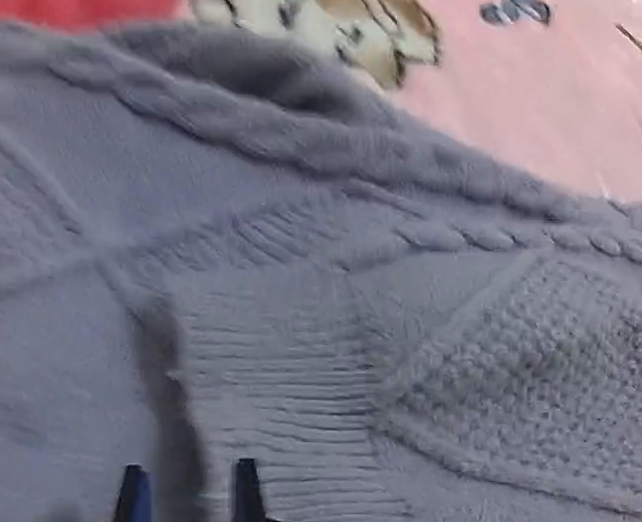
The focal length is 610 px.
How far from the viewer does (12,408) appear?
13.7cm

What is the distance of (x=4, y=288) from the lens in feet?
0.504

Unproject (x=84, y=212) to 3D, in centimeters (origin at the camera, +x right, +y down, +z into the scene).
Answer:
(-7.2, -1.6, 17.8)

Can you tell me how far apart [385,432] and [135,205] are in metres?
0.104

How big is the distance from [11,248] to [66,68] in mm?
71

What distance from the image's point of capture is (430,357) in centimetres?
17.1

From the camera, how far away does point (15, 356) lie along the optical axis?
14.5cm

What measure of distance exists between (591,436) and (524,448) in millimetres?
29

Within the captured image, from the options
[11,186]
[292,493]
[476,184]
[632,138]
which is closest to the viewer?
[292,493]

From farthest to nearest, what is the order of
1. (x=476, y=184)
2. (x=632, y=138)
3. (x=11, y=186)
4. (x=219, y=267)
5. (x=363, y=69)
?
(x=632, y=138)
(x=363, y=69)
(x=476, y=184)
(x=219, y=267)
(x=11, y=186)

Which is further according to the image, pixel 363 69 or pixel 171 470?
pixel 363 69

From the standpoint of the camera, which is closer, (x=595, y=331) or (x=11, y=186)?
(x=11, y=186)

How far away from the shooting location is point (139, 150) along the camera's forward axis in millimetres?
199

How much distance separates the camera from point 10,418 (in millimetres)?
136

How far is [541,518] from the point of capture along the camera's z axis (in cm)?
16.0

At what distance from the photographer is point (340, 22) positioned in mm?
387

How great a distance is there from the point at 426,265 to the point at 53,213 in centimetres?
11.7

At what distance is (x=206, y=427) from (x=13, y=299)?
6.5 cm

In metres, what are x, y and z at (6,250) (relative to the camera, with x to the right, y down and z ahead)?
(-0.087, -0.005, 0.157)

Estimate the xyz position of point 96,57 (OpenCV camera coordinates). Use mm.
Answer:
(-75, -73, 196)

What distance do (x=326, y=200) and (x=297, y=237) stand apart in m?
0.022

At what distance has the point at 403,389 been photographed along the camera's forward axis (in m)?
0.166

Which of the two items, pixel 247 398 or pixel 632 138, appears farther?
pixel 632 138
